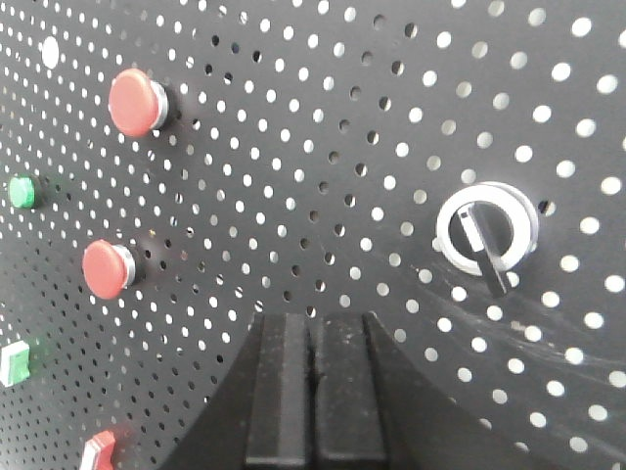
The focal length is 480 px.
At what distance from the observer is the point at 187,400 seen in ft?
1.094

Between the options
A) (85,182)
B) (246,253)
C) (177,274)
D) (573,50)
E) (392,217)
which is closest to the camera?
(573,50)

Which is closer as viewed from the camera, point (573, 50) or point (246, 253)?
point (573, 50)

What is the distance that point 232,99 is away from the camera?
273 millimetres

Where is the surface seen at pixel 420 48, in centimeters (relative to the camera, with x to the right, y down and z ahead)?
(4.7, -7.4, 21.4)

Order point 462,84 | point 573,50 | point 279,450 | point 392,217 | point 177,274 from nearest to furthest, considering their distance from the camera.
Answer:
point 279,450 → point 573,50 → point 462,84 → point 392,217 → point 177,274

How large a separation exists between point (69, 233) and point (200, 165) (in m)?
0.160

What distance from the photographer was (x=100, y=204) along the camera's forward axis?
0.358m

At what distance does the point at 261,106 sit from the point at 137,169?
0.377ft

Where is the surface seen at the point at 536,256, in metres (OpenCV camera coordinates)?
(0.091, 0.016, 0.197)

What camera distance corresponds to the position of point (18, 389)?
0.459 m

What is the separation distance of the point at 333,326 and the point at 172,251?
9.25 inches

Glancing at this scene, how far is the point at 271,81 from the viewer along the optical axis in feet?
0.844

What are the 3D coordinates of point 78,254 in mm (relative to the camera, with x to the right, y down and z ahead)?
(-184, 29, 382)

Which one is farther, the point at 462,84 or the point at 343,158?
the point at 343,158

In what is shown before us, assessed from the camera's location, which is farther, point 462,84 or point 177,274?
point 177,274

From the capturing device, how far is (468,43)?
203 millimetres

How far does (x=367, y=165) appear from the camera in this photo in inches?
9.16

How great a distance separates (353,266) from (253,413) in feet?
0.560

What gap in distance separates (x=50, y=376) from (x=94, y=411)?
0.063 meters

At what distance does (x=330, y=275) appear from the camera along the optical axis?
9.95 inches

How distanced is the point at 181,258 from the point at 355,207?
134 mm

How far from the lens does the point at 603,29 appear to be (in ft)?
0.581
